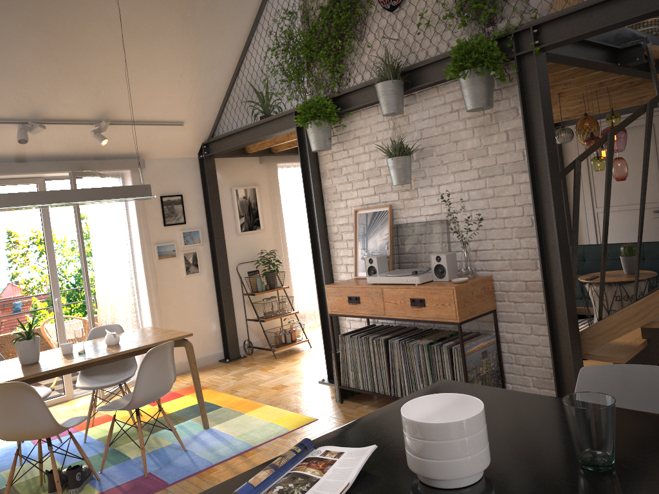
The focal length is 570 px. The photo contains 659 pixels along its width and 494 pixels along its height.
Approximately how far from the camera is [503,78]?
11.9 feet

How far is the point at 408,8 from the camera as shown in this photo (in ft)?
13.9

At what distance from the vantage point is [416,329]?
14.4 ft

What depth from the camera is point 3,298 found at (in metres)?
5.41

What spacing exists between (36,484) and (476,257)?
330 cm

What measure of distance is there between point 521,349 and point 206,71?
396 cm

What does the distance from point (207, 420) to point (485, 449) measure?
139 inches

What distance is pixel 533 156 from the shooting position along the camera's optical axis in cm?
358

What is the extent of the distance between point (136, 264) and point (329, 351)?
2.29 metres

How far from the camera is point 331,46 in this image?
4.86m

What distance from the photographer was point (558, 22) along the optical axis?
3.38 m

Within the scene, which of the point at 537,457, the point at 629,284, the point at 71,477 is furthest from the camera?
the point at 629,284

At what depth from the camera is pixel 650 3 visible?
9.87 ft

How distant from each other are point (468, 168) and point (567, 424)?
8.96 feet

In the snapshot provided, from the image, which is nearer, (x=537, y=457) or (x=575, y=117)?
(x=537, y=457)

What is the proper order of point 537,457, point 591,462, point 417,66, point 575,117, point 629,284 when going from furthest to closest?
1. point 575,117
2. point 629,284
3. point 417,66
4. point 537,457
5. point 591,462

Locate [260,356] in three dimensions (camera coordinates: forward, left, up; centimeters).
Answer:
(655, 79, -154)

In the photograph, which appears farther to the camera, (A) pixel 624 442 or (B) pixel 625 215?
(B) pixel 625 215

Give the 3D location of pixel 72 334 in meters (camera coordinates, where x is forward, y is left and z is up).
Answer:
(6.23, 2.81, -1.22)

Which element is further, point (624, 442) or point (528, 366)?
point (528, 366)

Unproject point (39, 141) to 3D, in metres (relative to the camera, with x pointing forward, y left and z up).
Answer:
(5.31, 2.70, 0.75)

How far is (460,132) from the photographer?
13.2ft

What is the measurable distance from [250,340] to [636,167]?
5.52 m
